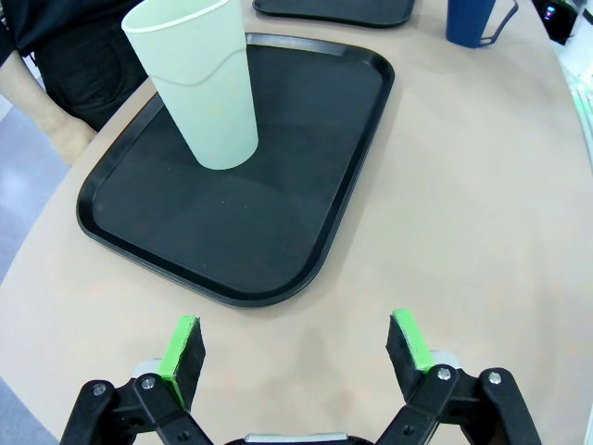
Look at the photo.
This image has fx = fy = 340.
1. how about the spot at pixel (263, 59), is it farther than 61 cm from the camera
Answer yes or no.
no
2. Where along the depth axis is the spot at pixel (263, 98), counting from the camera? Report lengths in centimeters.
35.9 cm.
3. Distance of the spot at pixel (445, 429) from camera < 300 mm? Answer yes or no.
yes
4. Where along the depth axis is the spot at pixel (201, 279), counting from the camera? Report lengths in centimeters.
Roughly 25.8 cm from the viewpoint.
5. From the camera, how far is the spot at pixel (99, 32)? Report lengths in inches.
Maybe 15.5 in.
